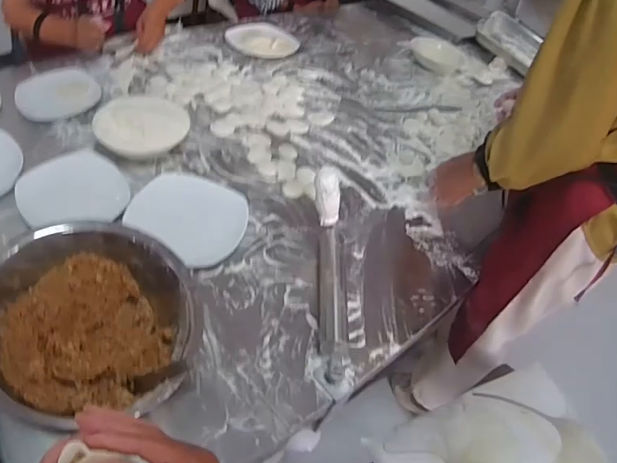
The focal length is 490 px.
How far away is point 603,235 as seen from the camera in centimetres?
60.1

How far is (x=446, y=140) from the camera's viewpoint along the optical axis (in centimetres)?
104.7

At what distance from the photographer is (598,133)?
1.663ft

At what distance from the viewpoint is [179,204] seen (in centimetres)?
74.5

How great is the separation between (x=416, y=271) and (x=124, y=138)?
0.523m

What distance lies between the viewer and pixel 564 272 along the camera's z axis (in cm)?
65.4

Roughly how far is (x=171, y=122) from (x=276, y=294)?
358 mm

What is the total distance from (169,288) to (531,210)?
50.8 cm

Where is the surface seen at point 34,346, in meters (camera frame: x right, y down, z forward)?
(-0.284, 0.133, 0.452)

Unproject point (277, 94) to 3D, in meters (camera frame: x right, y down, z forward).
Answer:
(-0.067, -0.298, 1.045)

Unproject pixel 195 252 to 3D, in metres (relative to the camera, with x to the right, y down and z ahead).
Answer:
(-0.161, 0.033, 0.692)

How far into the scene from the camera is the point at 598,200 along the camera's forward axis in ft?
1.902

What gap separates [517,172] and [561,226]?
0.113m

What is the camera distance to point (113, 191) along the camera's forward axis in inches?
28.75

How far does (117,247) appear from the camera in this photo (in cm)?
61.0

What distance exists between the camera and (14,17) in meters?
0.972
